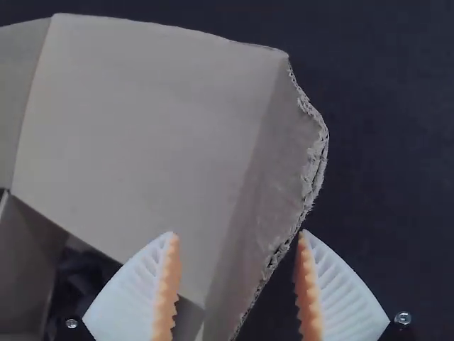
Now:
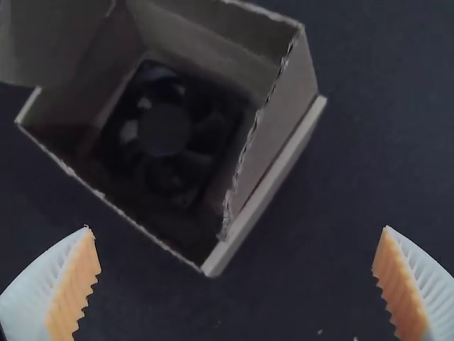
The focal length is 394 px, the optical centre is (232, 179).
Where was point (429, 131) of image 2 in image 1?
[404, 233]
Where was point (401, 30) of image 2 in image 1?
[350, 100]
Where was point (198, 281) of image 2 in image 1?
out of view
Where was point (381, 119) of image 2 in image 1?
[338, 241]
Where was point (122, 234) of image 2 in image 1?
out of view
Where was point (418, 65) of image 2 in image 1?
[379, 143]
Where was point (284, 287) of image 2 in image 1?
out of view
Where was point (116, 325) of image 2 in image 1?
out of view
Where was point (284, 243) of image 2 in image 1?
out of view
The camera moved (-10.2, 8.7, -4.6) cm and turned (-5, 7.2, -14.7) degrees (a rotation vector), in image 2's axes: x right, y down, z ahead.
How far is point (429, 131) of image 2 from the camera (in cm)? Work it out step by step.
Same point in image 1: (404, 233)
Lens distortion: too large to triangulate
Depth ≈ 31.5 cm
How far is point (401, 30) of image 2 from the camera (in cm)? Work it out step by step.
Same point in image 1: (350, 100)
Lens distortion: too large to triangulate
Depth ≈ 33.9 cm
